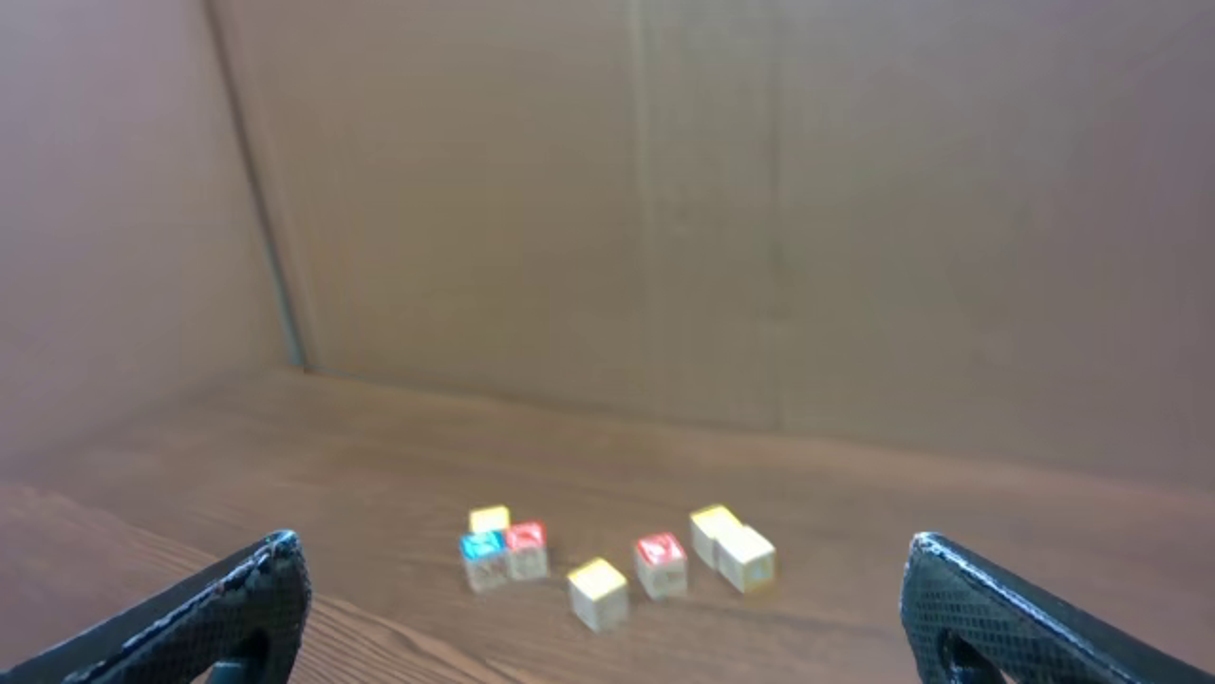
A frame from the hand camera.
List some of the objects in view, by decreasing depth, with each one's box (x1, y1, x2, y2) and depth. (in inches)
- yellow-topped white cube: [469, 505, 511, 534], 20.4 in
- yellow-topped white cube: [691, 505, 742, 568], 18.9 in
- red-topped white cube: [505, 521, 549, 580], 18.9 in
- blue-topped white cube: [461, 530, 509, 593], 18.5 in
- red-topped white cube: [634, 532, 687, 600], 17.4 in
- yellow-topped white cube: [718, 526, 776, 593], 17.2 in
- yellow-topped white cube: [568, 559, 628, 633], 16.6 in

